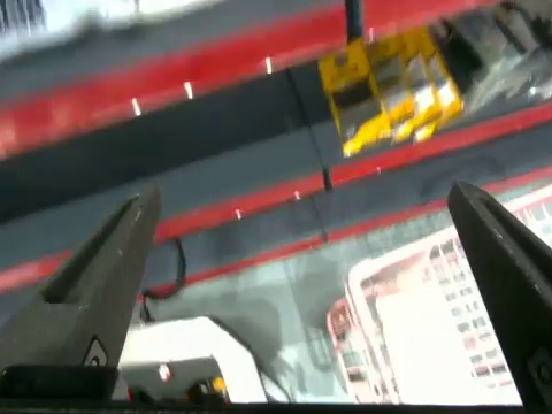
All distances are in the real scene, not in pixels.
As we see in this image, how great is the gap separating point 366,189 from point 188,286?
0.63 metres

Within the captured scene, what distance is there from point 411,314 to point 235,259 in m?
0.72

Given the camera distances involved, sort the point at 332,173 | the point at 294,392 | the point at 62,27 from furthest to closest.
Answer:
the point at 294,392 > the point at 332,173 > the point at 62,27

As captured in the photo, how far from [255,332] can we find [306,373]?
19.3 cm

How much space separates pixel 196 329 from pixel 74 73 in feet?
2.41

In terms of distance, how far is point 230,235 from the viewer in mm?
1124

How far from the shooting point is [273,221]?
112.4 centimetres

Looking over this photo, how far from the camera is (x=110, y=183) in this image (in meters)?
0.76

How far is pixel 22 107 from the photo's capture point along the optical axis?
0.33 meters

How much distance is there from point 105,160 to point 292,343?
2.471 ft

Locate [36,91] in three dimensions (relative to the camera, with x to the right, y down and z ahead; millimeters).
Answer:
(-216, -104, 331)

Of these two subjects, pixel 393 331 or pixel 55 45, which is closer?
pixel 55 45

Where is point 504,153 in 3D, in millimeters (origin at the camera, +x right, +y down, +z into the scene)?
(682, -160, 1119)

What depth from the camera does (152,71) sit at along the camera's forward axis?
325 mm

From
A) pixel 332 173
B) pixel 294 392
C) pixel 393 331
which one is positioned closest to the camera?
pixel 393 331

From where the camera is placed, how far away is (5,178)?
790 mm

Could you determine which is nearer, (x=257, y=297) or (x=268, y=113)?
(x=268, y=113)

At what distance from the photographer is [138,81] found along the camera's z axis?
329mm

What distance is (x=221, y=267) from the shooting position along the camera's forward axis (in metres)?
1.12

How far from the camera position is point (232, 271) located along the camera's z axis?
3.878ft

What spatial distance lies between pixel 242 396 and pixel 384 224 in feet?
2.03

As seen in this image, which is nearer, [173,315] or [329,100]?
[329,100]

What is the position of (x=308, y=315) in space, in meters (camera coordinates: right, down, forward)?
(0.100, 0.337, 1.160)
